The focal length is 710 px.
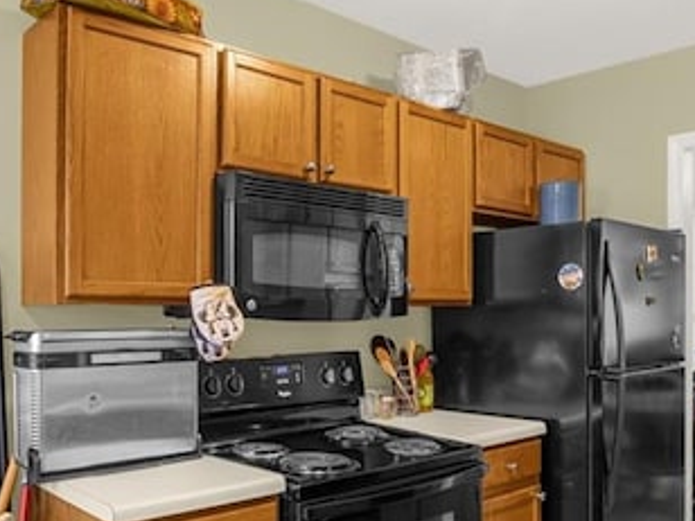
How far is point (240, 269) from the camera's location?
2161 mm

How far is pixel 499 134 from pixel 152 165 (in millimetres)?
1703

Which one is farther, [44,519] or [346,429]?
[346,429]

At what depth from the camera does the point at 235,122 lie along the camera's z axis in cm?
228

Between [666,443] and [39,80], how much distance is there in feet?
8.99

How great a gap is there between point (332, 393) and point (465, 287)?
73 cm

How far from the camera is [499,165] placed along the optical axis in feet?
10.5

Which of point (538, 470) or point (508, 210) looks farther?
point (508, 210)

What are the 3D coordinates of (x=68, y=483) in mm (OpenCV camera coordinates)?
(-730, 585, 1781)

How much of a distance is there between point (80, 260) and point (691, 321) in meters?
2.75

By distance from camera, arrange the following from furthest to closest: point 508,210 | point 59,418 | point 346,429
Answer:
point 508,210, point 346,429, point 59,418

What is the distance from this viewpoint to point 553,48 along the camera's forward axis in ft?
11.3

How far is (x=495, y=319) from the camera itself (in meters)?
2.96

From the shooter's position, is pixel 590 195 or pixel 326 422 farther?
pixel 590 195

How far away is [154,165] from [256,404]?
0.89 metres

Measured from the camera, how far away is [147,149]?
6.76 ft

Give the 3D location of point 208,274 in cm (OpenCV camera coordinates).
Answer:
(-43, 5, 217)

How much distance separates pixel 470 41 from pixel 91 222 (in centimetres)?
211

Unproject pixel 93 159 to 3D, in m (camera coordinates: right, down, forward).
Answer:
(-0.70, -0.27, 1.94)

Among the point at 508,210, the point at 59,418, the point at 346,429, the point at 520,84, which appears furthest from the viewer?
the point at 520,84

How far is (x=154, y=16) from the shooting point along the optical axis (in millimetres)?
2065

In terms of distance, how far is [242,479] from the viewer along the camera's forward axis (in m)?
1.81

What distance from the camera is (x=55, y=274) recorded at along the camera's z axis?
74.5 inches
